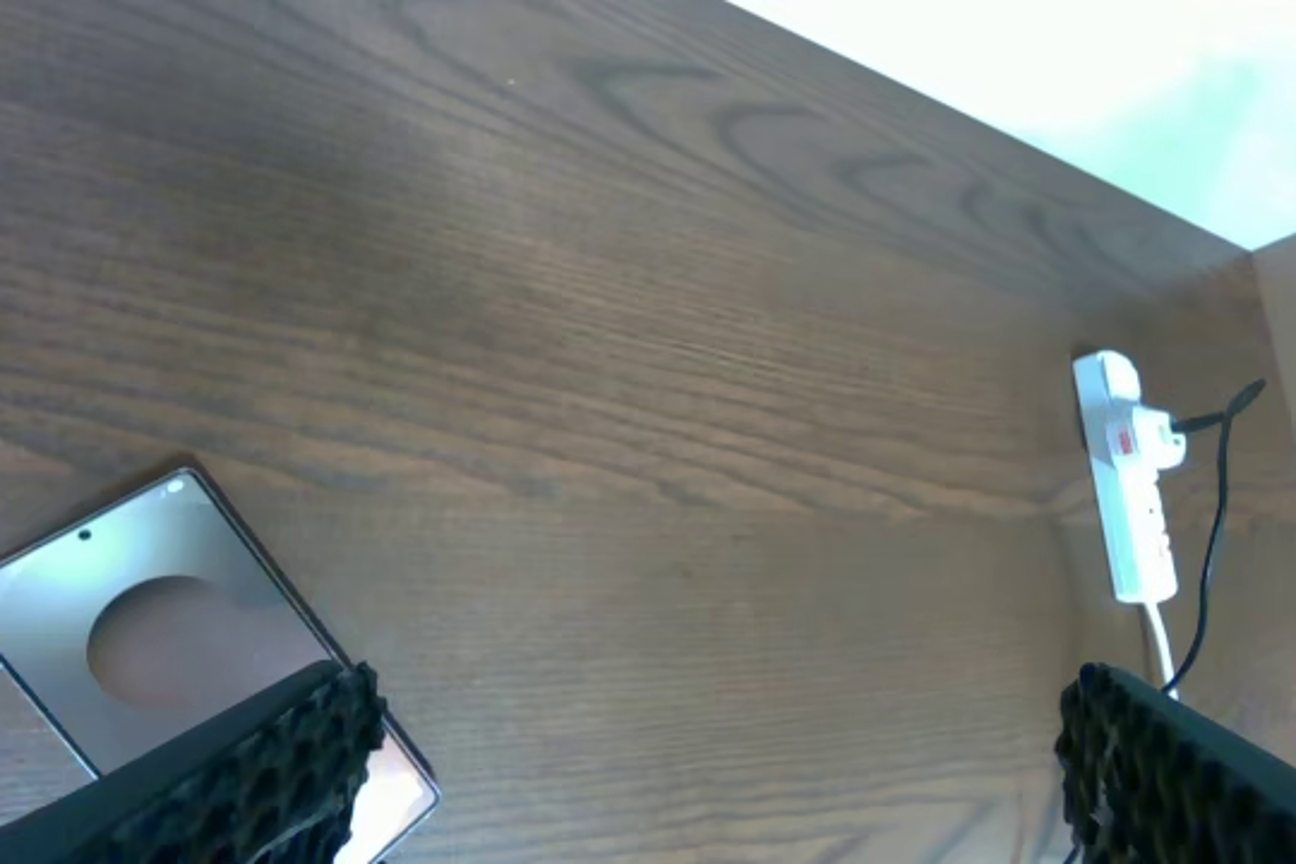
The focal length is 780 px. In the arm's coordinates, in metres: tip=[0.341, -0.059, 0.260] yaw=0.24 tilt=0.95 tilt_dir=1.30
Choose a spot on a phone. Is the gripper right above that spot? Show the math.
Phone: at (142, 620)
Spot straight below the gripper: (337, 699)
Error right in the image: about -0.069 m
Error up in the image: about 0.025 m
Image right, in the arm's axes = (cos(yaw), sin(yaw)) = (cos(0.24), sin(0.24)) = (0.971, 0.238)
Image up, in the arm's axes = (-sin(yaw), cos(yaw)) = (-0.238, 0.971)
Move = error right * image right + error up * image up = -0.069 * (0.971, 0.238) + 0.025 * (-0.238, 0.971) = (-0.073, 0.008) m
Goal = tip + move = (0.341, -0.059) + (-0.073, 0.008) = (0.268, -0.051) m
Distance to move = sqrt((-0.073)^2 + 0.008^2) = 0.073 m
Lined up (within 0.02 m)? 0.073 >= 0.02, so no
